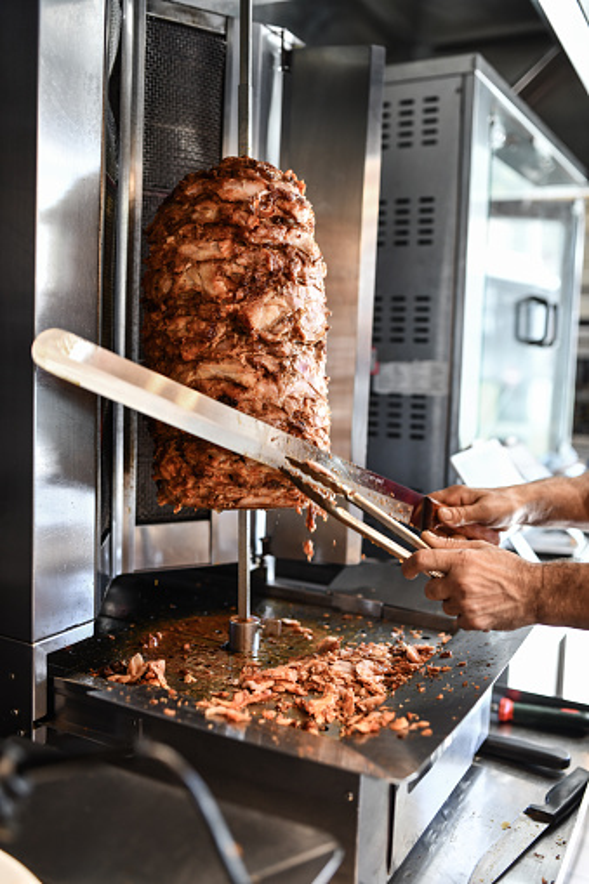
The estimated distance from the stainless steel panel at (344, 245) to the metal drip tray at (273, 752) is 3 ft.
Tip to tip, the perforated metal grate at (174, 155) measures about 2 ft.
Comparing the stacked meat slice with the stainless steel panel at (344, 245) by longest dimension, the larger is the stainless steel panel.
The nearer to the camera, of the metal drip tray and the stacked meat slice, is the metal drip tray.
